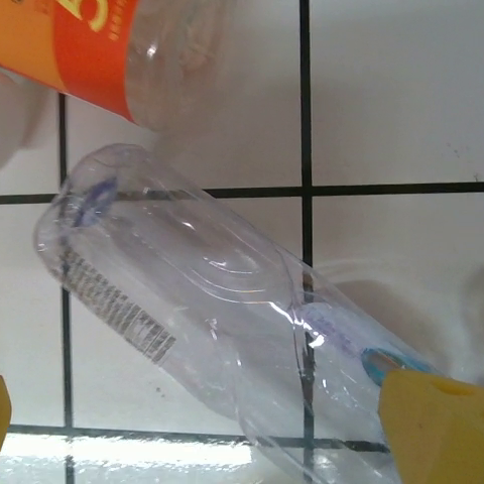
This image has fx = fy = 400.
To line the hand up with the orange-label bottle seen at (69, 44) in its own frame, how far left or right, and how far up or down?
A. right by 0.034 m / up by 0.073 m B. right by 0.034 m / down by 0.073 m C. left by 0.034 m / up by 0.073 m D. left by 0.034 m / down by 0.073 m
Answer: C.
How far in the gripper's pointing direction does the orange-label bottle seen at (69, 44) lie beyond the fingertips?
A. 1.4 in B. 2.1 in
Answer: B.
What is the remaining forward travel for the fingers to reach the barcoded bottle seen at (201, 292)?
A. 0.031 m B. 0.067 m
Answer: B.
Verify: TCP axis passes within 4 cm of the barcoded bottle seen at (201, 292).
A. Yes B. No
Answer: A.
